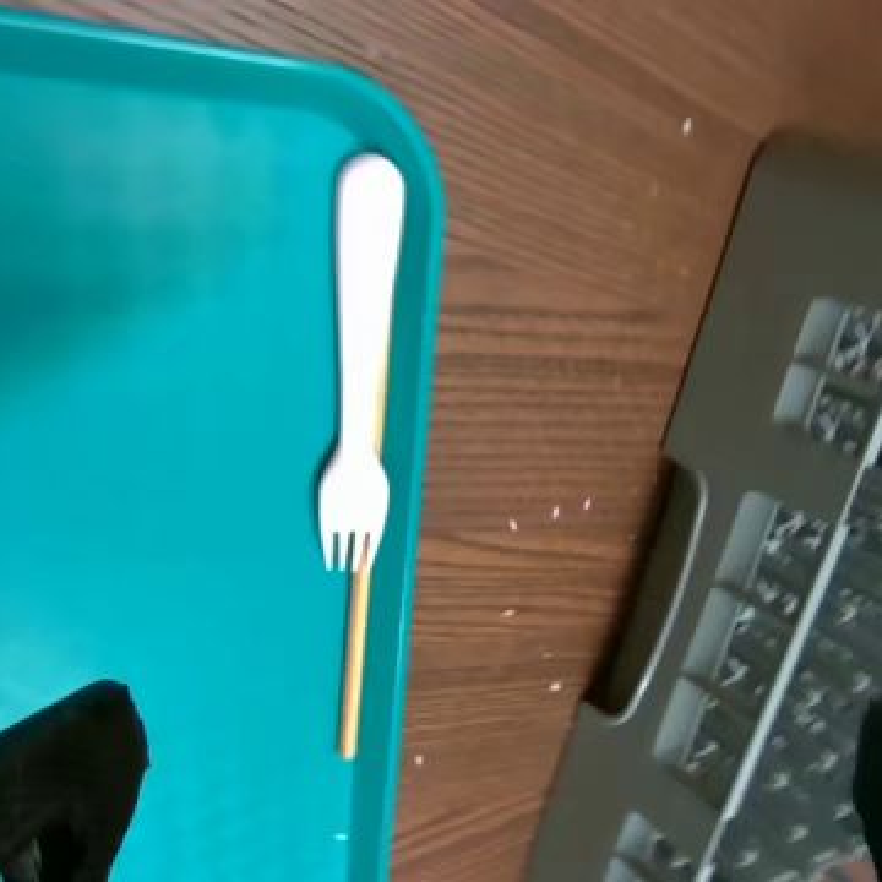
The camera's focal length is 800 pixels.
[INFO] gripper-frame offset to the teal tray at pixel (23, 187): Left by 131 mm / up by 40 mm / forward by 154 mm.
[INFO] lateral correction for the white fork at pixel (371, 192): Left.
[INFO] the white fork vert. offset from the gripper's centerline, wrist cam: Up by 31 mm.
